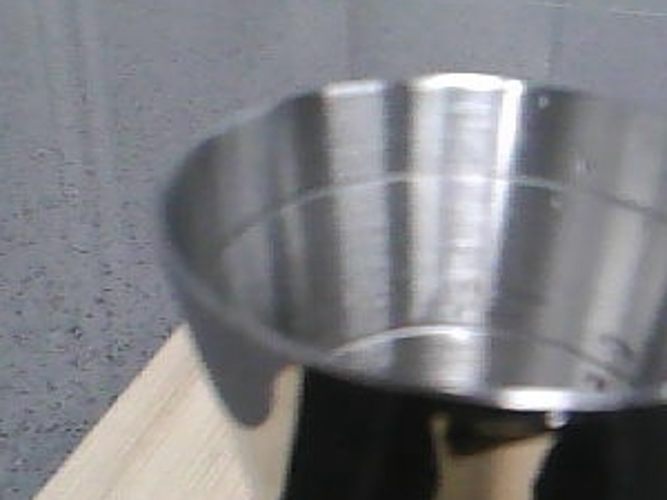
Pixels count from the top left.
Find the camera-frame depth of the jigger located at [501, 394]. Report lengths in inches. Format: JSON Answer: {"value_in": 2.3}
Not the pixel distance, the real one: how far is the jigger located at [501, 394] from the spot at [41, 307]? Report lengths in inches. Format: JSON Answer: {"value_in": 13.9}
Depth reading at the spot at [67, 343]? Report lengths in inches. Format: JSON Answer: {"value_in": 14.8}
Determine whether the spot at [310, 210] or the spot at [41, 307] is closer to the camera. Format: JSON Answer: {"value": "spot at [310, 210]"}
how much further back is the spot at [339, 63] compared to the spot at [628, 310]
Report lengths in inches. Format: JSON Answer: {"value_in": 20.3}
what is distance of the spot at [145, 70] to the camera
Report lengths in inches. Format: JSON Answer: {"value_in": 24.1}
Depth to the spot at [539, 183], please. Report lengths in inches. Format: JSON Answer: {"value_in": 4.3}
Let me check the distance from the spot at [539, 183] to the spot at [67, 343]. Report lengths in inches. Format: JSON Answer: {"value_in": 11.3}
